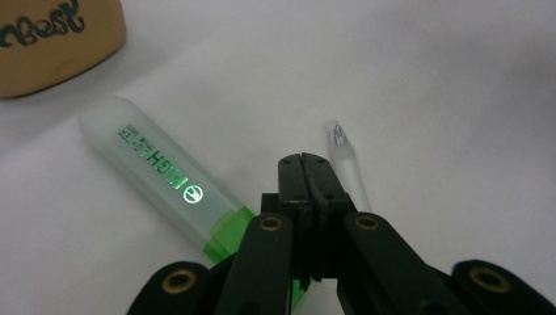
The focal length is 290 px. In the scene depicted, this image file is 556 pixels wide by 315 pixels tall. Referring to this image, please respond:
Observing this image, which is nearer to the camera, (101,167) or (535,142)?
(101,167)

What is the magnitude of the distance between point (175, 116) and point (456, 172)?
0.16 metres

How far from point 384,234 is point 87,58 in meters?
0.16

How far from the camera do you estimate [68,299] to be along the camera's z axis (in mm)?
104

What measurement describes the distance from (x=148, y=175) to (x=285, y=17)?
14.3cm

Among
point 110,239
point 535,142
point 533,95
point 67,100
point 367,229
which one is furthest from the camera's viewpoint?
point 533,95

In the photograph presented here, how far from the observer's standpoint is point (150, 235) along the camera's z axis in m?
0.12

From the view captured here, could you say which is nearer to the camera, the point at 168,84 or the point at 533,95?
the point at 168,84

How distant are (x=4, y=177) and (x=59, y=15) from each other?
2.86 inches

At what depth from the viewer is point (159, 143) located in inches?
4.82

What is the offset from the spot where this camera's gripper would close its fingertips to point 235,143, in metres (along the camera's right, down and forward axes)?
(-0.031, -0.015, 0.031)

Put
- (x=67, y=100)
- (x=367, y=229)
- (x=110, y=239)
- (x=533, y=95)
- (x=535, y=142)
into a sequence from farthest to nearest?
(x=533, y=95) > (x=535, y=142) > (x=67, y=100) > (x=110, y=239) > (x=367, y=229)

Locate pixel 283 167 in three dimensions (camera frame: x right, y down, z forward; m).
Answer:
(0.002, 0.003, 0.095)

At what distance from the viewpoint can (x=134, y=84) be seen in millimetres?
152

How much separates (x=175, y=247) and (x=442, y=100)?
178 mm

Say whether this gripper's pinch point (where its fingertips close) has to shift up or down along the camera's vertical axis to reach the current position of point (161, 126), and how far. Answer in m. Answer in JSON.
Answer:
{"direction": "up", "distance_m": 0.023}

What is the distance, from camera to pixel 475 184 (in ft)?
0.51

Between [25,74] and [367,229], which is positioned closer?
[367,229]

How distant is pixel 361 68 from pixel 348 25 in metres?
0.04

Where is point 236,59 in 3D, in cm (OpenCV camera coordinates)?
(-2.5, -5.9, 17.1)

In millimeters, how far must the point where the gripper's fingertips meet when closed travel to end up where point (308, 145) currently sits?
41

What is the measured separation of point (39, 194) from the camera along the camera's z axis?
0.12 meters

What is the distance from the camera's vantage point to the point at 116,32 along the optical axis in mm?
148

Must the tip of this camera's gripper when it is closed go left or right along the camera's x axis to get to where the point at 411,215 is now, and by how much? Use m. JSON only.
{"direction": "right", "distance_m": 0.056}

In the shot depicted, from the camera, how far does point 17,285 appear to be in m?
0.10

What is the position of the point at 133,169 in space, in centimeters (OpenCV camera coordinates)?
(-6.0, 0.5, 11.8)

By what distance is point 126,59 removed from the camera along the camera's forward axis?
0.16 meters
